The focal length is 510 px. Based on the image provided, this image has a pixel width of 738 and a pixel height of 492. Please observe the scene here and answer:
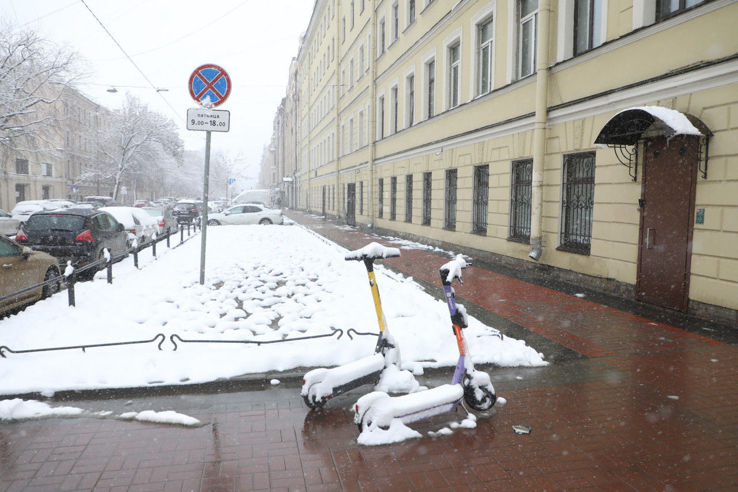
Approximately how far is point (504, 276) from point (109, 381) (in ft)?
26.5

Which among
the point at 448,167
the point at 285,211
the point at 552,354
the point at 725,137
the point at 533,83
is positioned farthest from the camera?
the point at 285,211

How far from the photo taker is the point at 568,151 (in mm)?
9844

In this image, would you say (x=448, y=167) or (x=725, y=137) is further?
(x=448, y=167)

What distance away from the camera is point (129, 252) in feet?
35.1

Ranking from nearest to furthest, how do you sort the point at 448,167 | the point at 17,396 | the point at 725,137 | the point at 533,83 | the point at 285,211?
the point at 17,396 → the point at 725,137 → the point at 533,83 → the point at 448,167 → the point at 285,211

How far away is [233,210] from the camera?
29.0 meters

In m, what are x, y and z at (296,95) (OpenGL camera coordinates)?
(-9.14, 18.83, -63.53)

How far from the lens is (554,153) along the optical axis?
33.8 feet

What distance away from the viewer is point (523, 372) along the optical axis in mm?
4934

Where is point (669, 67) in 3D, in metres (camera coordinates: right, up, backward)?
(4.42, 2.64, -7.47)

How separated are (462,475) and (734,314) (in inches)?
210

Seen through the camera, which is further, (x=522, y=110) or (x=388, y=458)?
(x=522, y=110)

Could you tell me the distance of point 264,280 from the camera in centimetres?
1000

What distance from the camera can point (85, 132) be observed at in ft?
175

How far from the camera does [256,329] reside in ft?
20.5

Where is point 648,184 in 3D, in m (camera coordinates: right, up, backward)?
(4.32, 0.96, -7.81)

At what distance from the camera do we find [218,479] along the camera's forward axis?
9.94 ft

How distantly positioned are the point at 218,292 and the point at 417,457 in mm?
6026

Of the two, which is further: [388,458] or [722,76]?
[722,76]

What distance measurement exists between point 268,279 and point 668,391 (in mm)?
7351

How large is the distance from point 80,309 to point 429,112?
44.3 feet

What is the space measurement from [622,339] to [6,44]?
3028 cm
